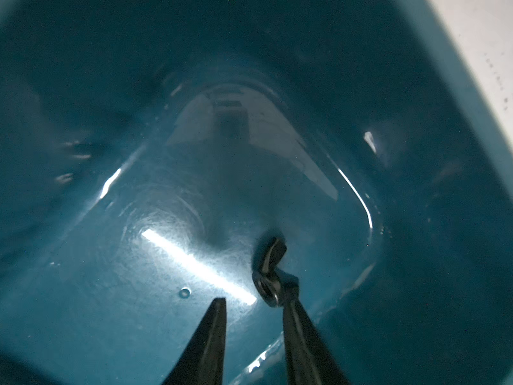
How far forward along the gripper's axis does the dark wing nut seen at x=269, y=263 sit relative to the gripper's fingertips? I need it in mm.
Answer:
25
